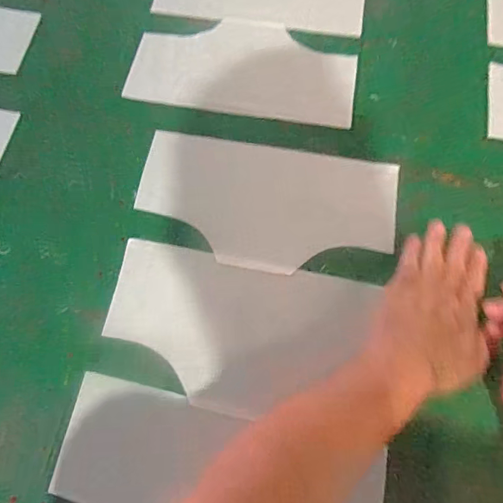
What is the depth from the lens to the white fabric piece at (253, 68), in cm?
63.1
